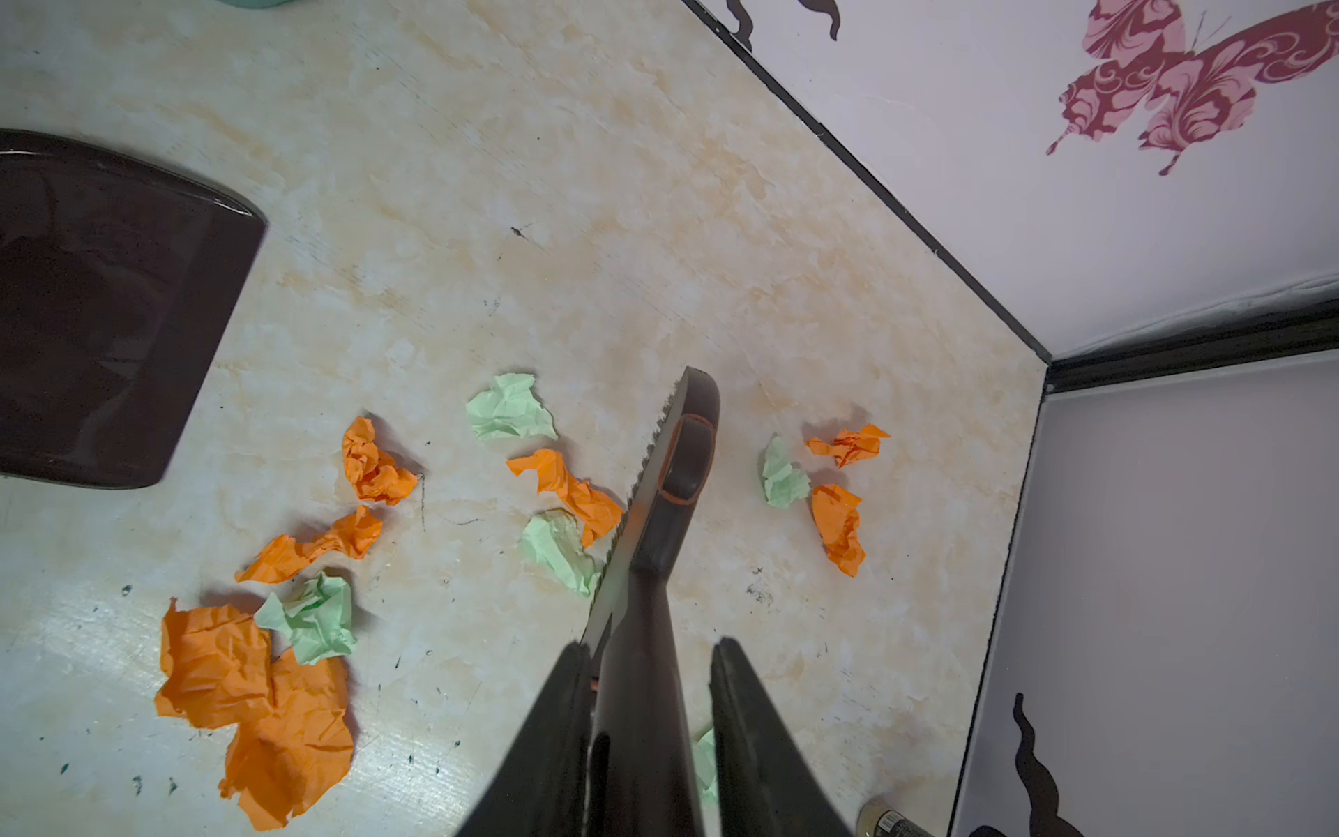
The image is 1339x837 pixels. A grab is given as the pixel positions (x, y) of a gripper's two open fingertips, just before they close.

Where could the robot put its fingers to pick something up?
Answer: [[809, 565], [877, 550]]

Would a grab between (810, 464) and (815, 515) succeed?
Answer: No

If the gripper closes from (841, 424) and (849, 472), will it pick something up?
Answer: Yes

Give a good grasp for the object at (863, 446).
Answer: [[831, 421], [845, 478]]

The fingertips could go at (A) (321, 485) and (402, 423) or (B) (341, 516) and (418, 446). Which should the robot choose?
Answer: A

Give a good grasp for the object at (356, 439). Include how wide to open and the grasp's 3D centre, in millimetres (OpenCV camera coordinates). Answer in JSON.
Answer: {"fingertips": [[317, 479], [418, 446]], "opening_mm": 56, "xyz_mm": [-173, 37, 291]}

